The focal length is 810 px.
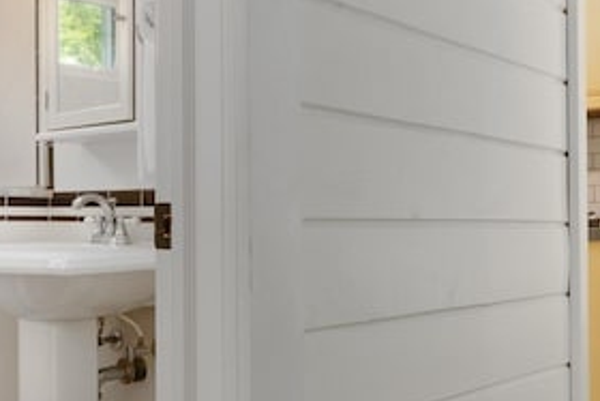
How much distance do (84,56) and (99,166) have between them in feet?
1.13

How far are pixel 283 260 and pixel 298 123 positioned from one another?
0.53 ft

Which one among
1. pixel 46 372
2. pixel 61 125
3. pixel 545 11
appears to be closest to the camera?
pixel 545 11

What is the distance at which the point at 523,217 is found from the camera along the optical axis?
4.77ft

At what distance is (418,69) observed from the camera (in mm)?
1170

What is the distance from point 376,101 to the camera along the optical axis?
108 centimetres

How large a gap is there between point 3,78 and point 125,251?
40.9 inches

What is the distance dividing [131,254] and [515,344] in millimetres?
995

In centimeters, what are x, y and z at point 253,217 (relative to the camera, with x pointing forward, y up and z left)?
(88, -2, 5)

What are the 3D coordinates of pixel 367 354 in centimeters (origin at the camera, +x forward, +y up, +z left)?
(105, -20, -9)

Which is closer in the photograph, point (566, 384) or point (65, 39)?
point (566, 384)

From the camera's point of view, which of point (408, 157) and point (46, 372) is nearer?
point (408, 157)

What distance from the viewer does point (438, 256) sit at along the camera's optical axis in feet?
3.94

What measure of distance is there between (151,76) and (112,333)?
809 mm

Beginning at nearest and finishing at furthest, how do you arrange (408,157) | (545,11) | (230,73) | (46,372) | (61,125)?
(230,73) < (408,157) < (545,11) < (46,372) < (61,125)

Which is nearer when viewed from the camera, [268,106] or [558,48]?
[268,106]

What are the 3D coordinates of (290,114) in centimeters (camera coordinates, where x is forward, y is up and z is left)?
(94, 10, 1)

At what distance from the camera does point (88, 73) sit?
2492 mm

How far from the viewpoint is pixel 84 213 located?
262cm

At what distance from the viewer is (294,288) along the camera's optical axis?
935mm

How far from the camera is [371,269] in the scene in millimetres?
1064

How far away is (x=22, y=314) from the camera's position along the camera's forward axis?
206cm

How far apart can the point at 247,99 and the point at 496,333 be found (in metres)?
0.68
